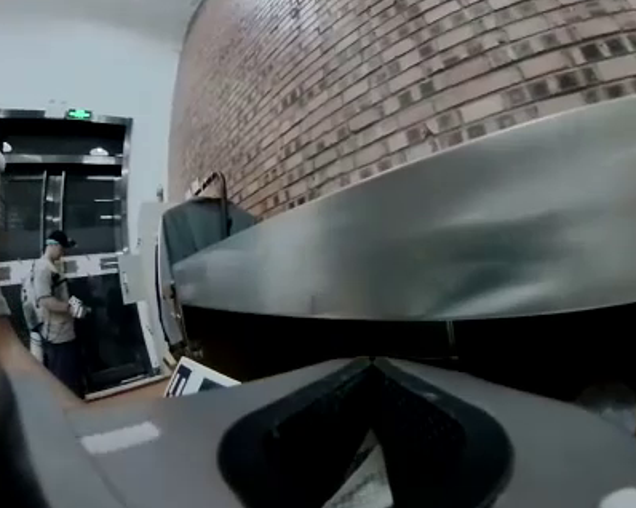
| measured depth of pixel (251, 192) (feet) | 4.2 |
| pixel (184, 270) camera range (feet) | 1.4 |
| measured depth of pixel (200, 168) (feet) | 6.4 |
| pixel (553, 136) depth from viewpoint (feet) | 0.2 |
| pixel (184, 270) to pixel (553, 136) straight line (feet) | 1.6 |
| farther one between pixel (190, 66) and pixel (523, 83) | pixel (190, 66) |
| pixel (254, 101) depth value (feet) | 4.1 |
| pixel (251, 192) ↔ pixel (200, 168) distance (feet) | 3.3 |
